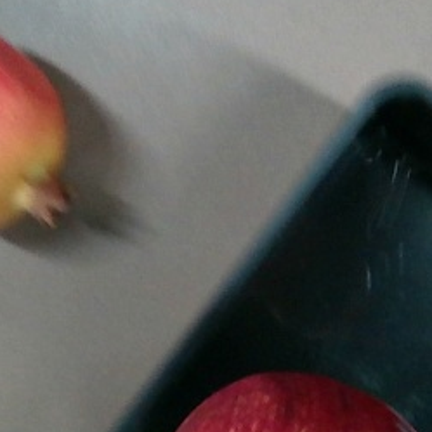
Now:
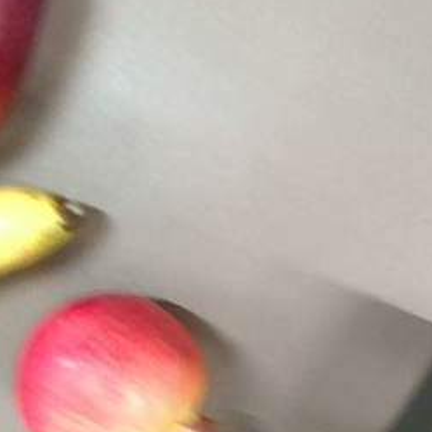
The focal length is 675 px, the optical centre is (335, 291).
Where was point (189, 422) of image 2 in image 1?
[39, 181]
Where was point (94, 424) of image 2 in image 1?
out of view
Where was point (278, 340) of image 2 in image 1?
[164, 114]
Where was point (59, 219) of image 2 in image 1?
out of view
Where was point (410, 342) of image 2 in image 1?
[318, 129]
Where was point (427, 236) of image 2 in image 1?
[348, 1]
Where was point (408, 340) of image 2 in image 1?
[316, 127]
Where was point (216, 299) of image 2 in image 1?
[92, 57]
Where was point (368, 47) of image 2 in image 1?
out of view
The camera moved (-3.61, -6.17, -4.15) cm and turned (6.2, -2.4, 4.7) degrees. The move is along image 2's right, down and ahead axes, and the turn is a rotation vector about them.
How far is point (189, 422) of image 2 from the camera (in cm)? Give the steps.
Match in image 1: (39, 181)
Lens distortion: small
Corrected for the turn = (39, 181) rotated by (-6.2, 2.4, -4.7) degrees = (70, 279)
Disparity in y = 279 − 422 = -143 px
Pixels from centre = 279 − 291 = -12 px
Depth = (focal length × move down − pixels from centre × move ahead) / disparity = (675 × (-6.17) − (-12) × (-4.15)) / (-143) = (-4164.75 − 49.8) / (-143) = -4214.55 / (-143) = 29.5 cm
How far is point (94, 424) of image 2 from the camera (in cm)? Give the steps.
Match in image 1: out of view, so can't triangulate
Estimated depth ≈ 26.3 cm
